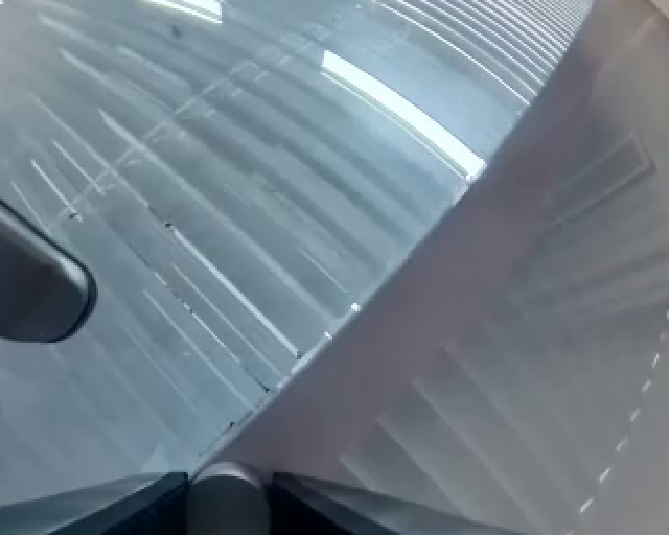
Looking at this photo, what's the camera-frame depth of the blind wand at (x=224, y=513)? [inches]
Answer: 3.4 in
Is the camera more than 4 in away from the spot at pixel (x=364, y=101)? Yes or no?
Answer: yes
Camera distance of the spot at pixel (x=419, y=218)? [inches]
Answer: 7.1 in
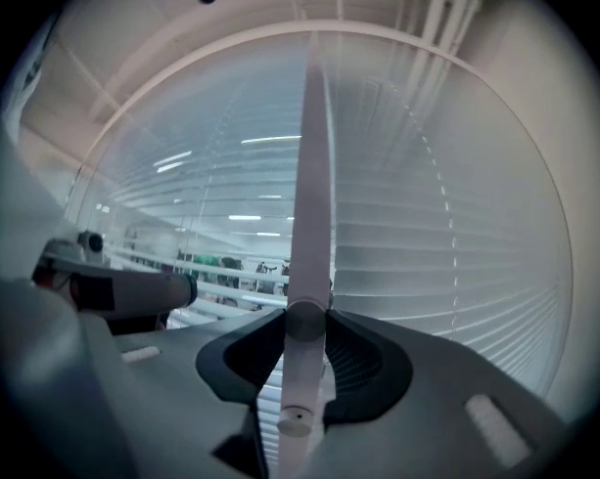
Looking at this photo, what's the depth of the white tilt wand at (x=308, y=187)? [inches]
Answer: 4.8 in
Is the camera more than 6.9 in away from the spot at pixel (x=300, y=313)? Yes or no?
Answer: no
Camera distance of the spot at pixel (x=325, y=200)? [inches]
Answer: 4.7 in
